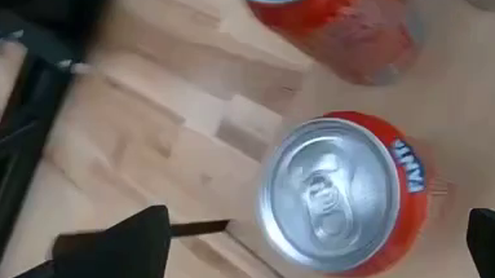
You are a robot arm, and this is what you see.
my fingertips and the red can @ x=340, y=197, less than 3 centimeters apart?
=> nope
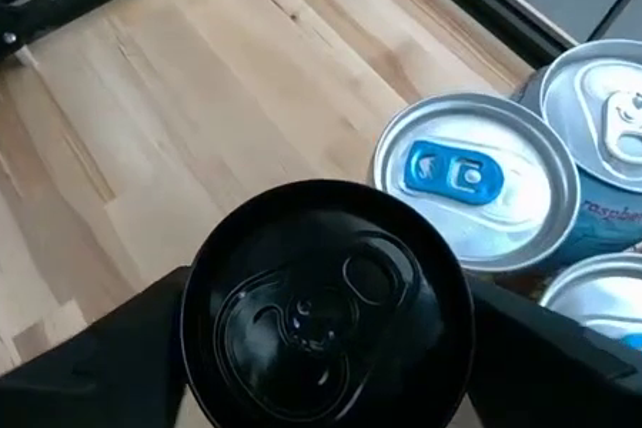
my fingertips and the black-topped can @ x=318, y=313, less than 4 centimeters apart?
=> yep
